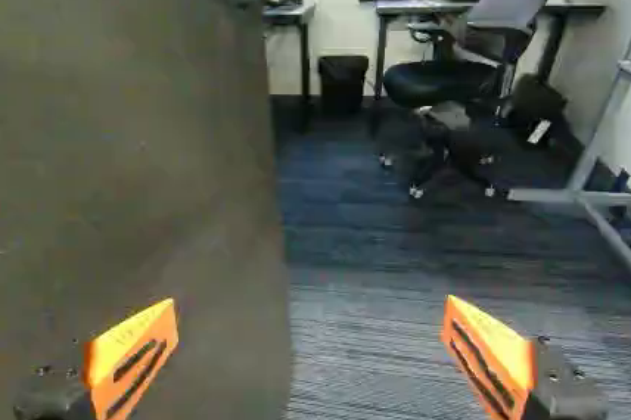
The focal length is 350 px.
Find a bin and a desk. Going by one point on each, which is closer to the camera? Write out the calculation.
Bin: at (344, 84), depth ~ 257.4 cm
Desk: at (420, 8), depth ~ 196.6 cm
Compare the depths: 196.6 < 257.4
Closer to the camera: desk
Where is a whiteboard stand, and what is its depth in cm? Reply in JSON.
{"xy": [599, 201], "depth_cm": 156.6}
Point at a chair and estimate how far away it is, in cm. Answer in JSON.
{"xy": [444, 84], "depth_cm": 151.2}
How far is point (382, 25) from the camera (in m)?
2.383
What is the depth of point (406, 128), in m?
2.476
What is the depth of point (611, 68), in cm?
182.0
